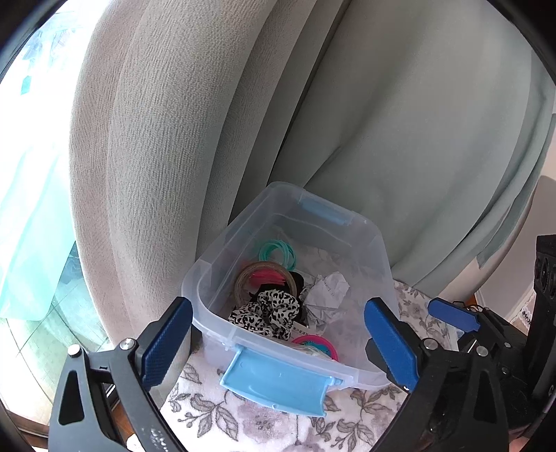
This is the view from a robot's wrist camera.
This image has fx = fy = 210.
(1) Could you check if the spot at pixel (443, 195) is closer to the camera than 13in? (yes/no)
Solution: no
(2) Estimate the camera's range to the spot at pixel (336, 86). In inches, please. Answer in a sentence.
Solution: Measured from the camera, the spot at pixel (336, 86) is 13.5in away.
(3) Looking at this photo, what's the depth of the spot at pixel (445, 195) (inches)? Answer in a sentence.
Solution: From where the picture was taken, the spot at pixel (445, 195) is about 16.1in away.
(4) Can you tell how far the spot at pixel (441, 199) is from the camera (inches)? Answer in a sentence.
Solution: From where the picture was taken, the spot at pixel (441, 199) is about 16.4in away.
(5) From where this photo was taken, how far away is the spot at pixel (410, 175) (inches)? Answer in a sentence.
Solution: The spot at pixel (410, 175) appears at a camera distance of 15.9in.
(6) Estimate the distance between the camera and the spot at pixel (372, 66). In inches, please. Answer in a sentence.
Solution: Seen from the camera, the spot at pixel (372, 66) lies at a depth of 11.9in.
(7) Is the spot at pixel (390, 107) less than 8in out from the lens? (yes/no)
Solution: no
